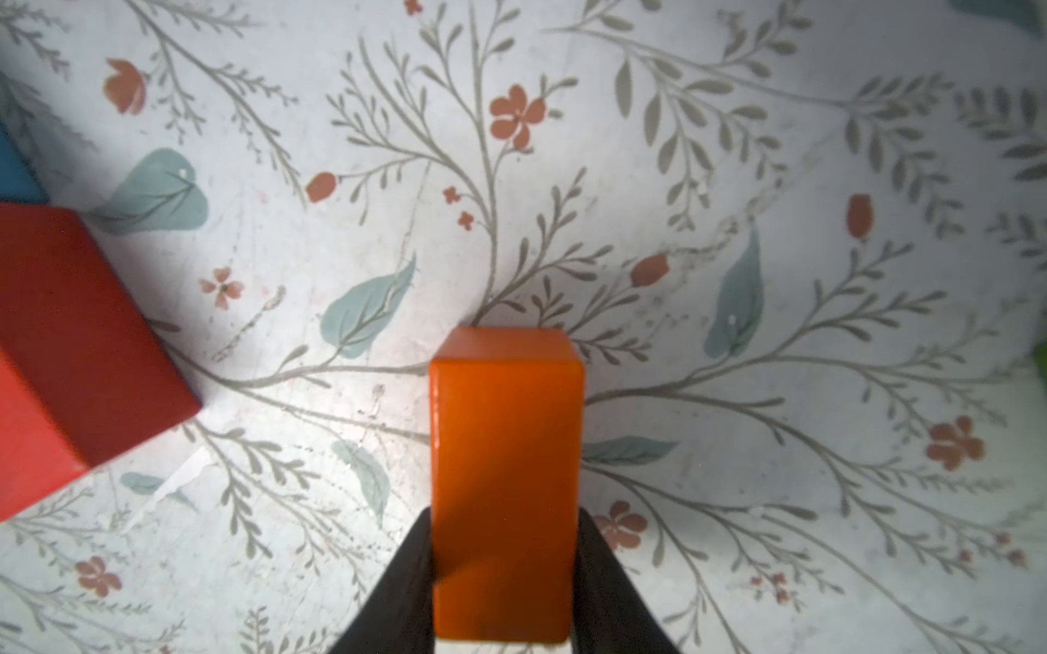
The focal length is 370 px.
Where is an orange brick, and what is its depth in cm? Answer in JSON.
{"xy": [504, 430], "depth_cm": 7.1}
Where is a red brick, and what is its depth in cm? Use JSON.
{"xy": [72, 361], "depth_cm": 8.3}
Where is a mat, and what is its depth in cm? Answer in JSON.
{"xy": [735, 170], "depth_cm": 8.8}
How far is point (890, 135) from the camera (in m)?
0.086
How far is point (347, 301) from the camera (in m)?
0.098
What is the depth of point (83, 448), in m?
0.078
